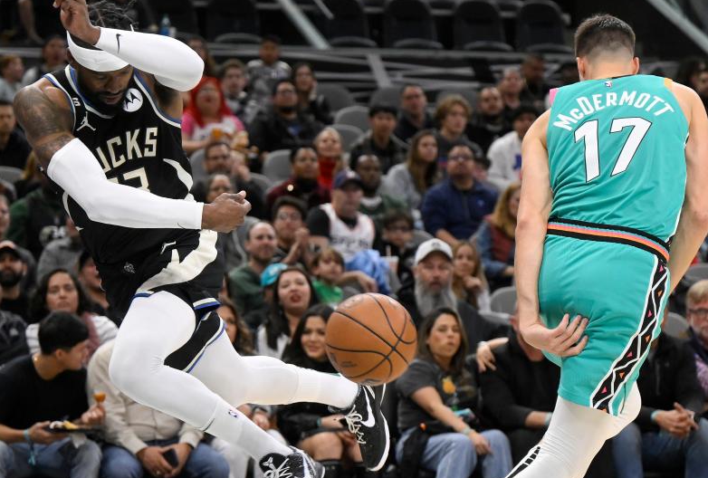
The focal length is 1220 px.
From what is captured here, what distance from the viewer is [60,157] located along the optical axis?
4.76 meters

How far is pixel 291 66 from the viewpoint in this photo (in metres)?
15.1

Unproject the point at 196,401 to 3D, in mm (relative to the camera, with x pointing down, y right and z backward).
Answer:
(655, -636, -4928)

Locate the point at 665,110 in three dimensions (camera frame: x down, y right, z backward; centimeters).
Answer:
(-49, 120, -473)

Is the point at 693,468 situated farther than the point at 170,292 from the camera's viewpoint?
Yes

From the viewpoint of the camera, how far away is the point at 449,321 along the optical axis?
26.2 ft

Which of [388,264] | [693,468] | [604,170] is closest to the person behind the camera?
[604,170]

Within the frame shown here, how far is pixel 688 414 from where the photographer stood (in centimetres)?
773

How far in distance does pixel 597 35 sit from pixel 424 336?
3451mm

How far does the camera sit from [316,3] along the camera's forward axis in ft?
54.5

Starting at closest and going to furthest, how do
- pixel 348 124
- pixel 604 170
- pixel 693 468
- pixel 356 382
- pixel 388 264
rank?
pixel 604 170 → pixel 356 382 → pixel 693 468 → pixel 388 264 → pixel 348 124

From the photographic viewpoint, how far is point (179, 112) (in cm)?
530

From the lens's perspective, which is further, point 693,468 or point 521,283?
point 693,468

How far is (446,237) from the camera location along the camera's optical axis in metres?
10.5

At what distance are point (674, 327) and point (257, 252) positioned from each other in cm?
314

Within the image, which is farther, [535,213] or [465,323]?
[465,323]

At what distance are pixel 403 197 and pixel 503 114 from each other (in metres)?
2.74

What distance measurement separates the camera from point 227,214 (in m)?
4.76

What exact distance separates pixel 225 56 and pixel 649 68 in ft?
17.7

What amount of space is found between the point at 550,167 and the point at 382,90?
8.95 meters

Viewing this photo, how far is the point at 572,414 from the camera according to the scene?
15.6 ft

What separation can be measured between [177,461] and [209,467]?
21 cm

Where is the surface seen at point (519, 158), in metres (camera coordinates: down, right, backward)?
(-0.79, 1.63, -12.12)
